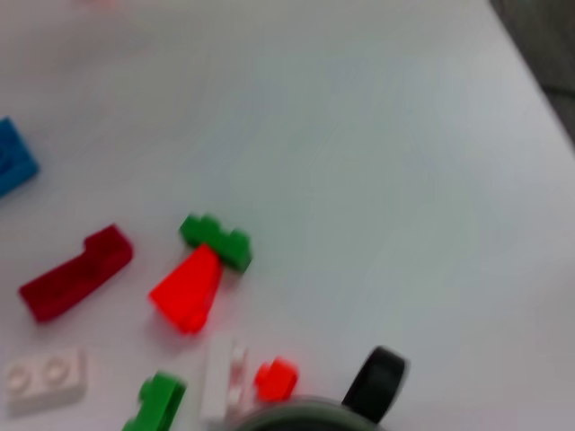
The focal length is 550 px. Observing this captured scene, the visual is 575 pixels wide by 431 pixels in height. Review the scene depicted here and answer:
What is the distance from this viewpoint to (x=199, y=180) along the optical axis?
265mm

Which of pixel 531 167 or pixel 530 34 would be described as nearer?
pixel 531 167

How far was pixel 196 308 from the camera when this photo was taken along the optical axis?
223 millimetres

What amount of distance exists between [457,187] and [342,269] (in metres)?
0.07

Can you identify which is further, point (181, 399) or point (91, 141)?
point (91, 141)

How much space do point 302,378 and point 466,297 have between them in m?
0.08

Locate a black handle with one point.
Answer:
[377,387]

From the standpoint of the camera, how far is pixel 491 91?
273mm

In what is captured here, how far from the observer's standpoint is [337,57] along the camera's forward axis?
0.29 meters

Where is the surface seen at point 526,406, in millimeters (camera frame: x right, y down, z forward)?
(93, 71, 210)

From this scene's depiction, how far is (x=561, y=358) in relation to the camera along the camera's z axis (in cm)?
21.6

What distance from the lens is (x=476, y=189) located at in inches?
9.85

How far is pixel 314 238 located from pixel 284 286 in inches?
1.04

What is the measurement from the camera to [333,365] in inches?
8.75

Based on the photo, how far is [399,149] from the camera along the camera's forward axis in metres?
0.26

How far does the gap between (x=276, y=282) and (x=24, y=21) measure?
0.23 m

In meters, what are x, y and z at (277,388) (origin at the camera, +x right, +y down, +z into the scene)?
(-0.002, 0.064, 0.209)
